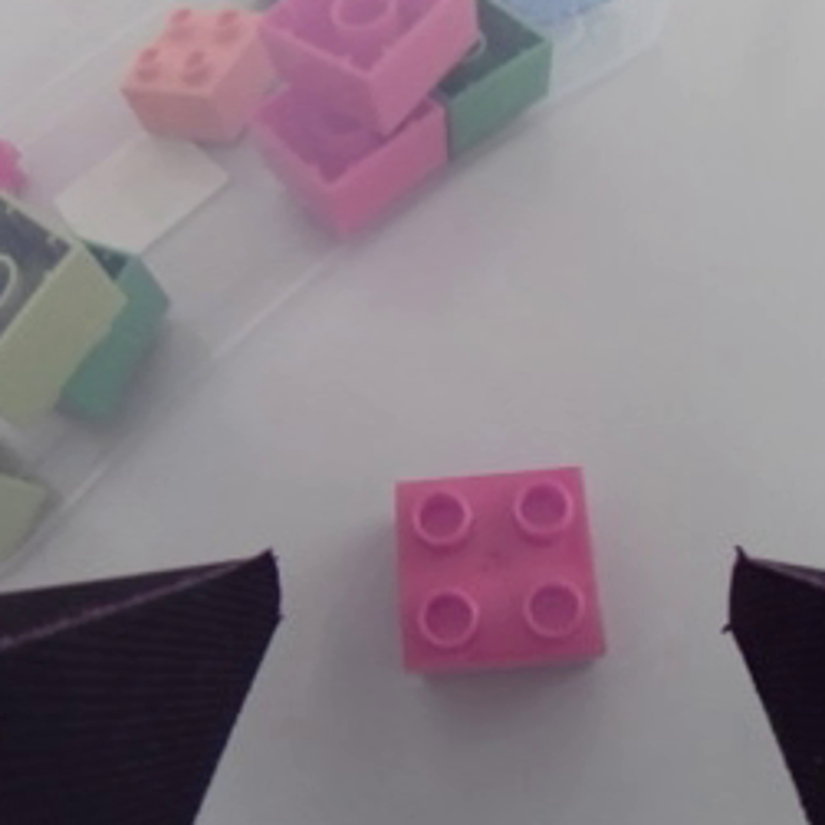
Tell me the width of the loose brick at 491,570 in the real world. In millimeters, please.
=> Somewhere near 31 mm.
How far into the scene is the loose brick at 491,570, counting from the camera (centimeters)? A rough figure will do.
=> Looks like 11 cm.
